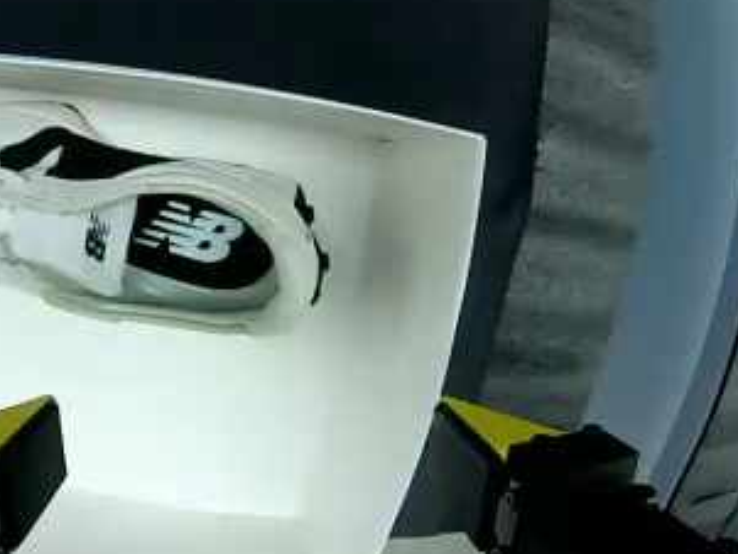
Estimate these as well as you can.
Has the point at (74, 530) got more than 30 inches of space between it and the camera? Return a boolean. false
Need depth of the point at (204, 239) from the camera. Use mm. The depth is 276 millimeters.
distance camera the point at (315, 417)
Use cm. Maybe 36.5 centimeters.
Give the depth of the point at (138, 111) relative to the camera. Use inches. Roughly 11.3 inches from the viewpoint.
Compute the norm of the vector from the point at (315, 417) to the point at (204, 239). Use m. ~0.161 meters
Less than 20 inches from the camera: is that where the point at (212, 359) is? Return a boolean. true
